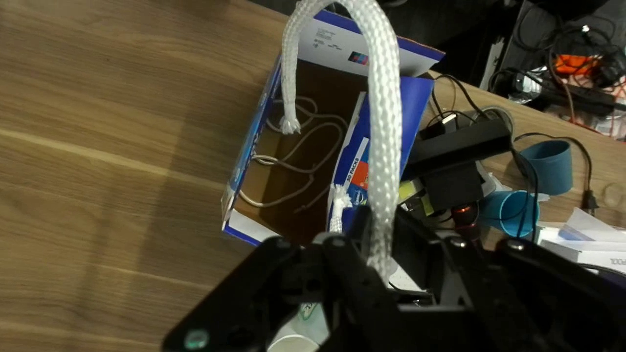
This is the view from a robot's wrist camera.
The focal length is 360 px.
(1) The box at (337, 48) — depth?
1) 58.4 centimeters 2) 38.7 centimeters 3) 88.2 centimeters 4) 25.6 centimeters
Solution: 2)
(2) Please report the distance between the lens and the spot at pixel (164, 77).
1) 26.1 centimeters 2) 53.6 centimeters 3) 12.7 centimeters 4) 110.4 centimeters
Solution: 2)
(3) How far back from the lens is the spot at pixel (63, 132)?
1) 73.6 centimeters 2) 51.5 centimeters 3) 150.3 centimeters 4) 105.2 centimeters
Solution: 2)
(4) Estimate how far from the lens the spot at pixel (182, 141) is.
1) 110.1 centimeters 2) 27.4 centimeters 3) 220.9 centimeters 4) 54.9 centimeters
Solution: 4)
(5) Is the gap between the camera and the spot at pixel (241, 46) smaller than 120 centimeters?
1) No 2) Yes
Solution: 2)
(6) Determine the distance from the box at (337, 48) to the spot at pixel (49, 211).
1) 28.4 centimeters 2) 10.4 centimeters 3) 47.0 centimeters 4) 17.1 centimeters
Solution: 3)
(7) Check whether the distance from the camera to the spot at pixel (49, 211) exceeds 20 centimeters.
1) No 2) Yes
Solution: 2)
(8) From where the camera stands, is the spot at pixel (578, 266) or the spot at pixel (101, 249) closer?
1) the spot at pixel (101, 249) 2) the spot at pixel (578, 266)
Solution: 2)
